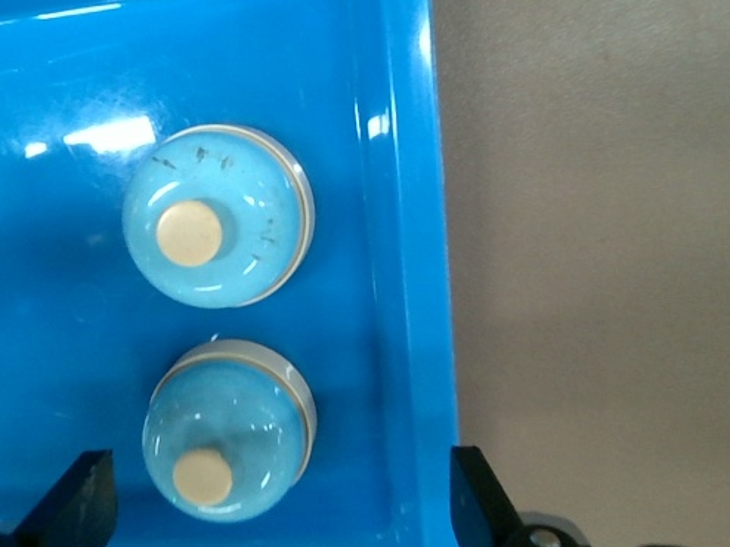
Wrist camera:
Prompt: How big is the sideways gap from the hand to the blue tray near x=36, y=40, and which way in inches? Digits only. Positive means right.
Response: -3.6

Prompt: How far past the fingertips, in the pointing direction, is the blue tray in inches? Digits only.
Response: 2.3

Prompt: Gripper-frame vertical error to the blue tray in inches? Digits only. Count down as positive.
Response: -5.1

